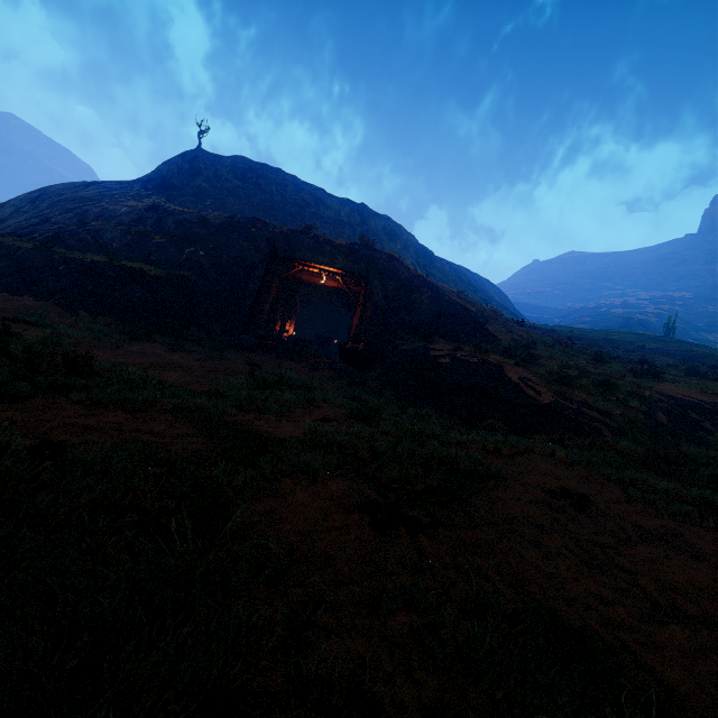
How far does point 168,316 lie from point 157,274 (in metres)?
2.76

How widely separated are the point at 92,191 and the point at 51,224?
1523cm

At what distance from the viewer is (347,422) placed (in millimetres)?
7020

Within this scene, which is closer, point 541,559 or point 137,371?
point 541,559

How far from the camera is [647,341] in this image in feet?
147

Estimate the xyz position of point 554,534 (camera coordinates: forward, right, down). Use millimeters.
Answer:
(3486, 1901, 1705)

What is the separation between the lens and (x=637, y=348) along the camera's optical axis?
3741cm

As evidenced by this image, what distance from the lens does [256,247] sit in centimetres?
2109

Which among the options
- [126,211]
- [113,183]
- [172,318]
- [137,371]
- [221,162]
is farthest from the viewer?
[221,162]

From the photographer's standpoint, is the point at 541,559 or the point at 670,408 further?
the point at 670,408

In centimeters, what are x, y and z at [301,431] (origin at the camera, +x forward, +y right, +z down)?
(500, -80, 101)

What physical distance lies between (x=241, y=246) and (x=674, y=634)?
22.4 metres

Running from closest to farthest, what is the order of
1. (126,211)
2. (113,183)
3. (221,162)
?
(126,211) < (113,183) < (221,162)

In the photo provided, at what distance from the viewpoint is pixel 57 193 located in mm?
35000

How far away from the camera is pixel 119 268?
49.4ft

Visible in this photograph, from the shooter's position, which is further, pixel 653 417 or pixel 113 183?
pixel 113 183

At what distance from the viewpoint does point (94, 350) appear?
8.04m

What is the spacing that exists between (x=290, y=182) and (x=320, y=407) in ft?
152

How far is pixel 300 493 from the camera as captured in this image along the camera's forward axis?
3061 millimetres

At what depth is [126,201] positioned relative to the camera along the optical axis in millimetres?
31188

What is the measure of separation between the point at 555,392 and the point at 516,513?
25.5 ft

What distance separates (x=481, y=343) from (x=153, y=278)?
603 inches

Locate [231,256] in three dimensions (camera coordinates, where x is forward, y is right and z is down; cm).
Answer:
(2041, -724, -583)
